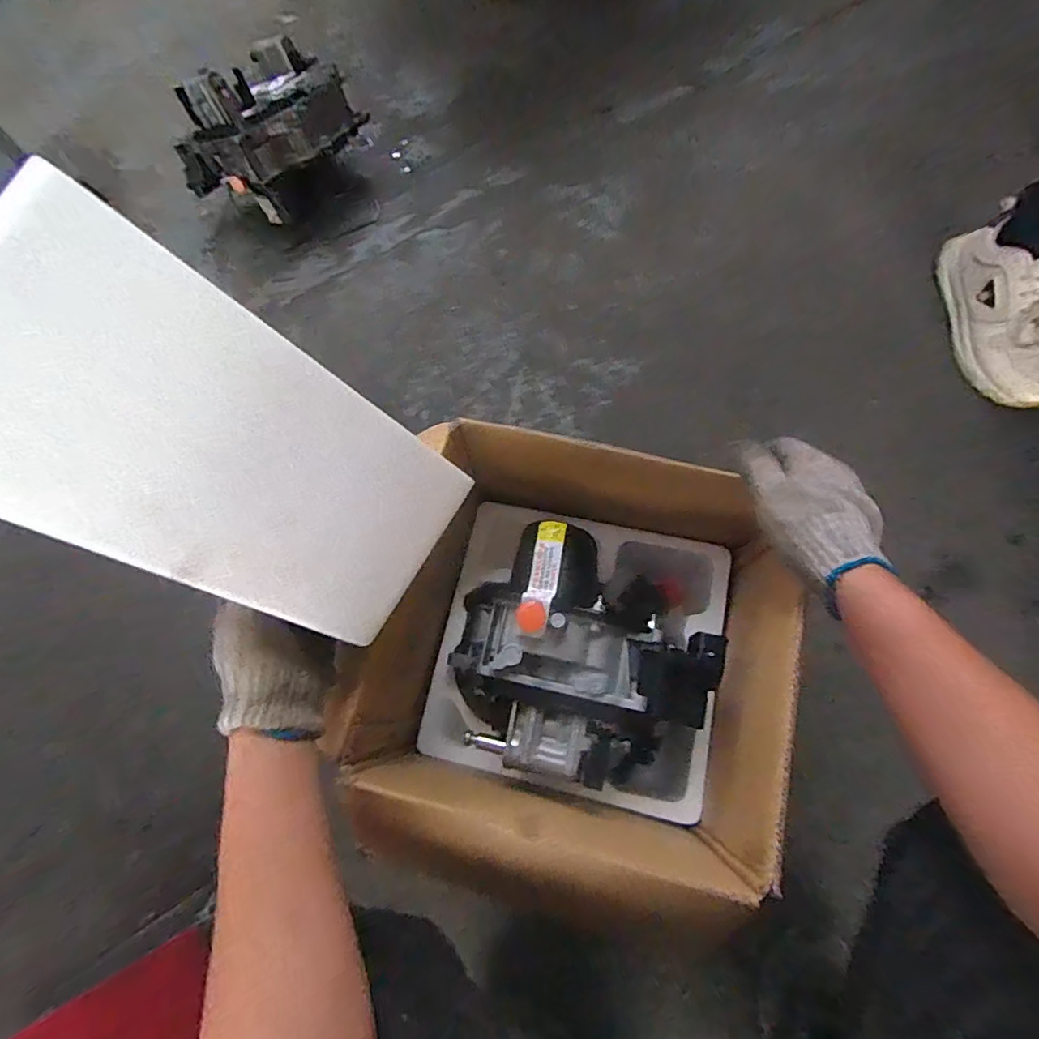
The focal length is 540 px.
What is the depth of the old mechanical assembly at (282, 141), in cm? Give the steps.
Edge pixels: (307, 54), (198, 198)
Physical span ~ 29.5 cm
Apparent span = sqrt((307 - 198)**2 + (198 - 54)**2) = 181 px
Depth = focal length * physical span / apparent span = 540 * 29.5 / 181 = 88.0 cm
